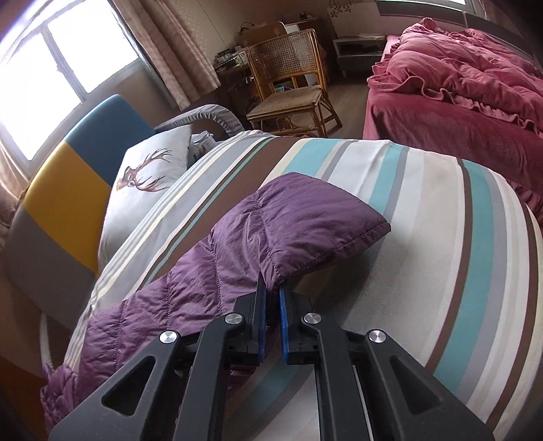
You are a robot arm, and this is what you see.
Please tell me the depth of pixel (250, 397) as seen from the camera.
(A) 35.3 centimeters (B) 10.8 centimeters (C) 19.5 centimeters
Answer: (B)
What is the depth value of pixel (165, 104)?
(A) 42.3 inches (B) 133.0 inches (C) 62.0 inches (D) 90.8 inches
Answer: (A)
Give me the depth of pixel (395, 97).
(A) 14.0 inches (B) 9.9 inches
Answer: (A)
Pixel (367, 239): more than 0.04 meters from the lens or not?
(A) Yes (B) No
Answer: (A)
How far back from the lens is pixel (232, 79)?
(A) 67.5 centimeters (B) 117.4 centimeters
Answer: (B)
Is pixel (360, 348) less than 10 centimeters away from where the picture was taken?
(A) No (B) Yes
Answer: (B)
